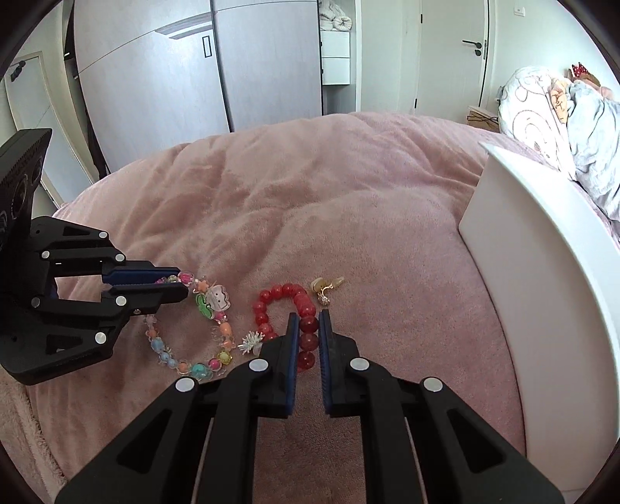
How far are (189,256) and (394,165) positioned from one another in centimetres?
24.8

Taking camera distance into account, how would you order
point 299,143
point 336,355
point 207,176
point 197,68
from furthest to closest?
point 197,68, point 299,143, point 207,176, point 336,355

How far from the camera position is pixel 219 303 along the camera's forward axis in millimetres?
156

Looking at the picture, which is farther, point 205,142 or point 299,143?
point 205,142

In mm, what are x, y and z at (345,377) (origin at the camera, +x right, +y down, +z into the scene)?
(13, 43, 77)

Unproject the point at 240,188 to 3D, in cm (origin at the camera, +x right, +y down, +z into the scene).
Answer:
(-7.9, -7.8, 25.4)

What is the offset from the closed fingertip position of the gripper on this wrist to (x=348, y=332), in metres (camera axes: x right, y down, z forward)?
(0.025, 0.013, 0.023)

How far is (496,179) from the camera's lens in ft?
0.469

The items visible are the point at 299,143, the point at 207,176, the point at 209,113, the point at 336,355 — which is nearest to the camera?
the point at 336,355

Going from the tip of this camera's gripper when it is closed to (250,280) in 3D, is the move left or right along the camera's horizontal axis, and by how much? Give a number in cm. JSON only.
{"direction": "left", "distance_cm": 4.8}

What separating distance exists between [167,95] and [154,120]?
0.181 metres

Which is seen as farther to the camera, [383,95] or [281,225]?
[383,95]

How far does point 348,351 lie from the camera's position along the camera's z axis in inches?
3.60

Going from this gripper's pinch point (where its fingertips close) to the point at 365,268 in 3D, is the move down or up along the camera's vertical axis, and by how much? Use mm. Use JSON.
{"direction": "up", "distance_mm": 28}

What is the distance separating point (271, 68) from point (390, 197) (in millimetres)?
1352

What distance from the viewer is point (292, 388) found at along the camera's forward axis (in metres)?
0.073

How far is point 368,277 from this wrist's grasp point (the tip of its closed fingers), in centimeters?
6.9

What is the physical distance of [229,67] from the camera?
973 mm

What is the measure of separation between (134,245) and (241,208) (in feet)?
0.417

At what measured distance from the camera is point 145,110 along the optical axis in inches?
37.50

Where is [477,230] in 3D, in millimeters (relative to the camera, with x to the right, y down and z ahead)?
(157, -26, 181)

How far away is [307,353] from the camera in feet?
0.377

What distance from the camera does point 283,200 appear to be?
0.784 feet

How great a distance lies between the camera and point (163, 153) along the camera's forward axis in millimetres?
313

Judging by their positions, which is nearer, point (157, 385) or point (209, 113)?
point (157, 385)

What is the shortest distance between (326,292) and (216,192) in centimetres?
17.7

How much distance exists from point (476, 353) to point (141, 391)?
0.797 feet
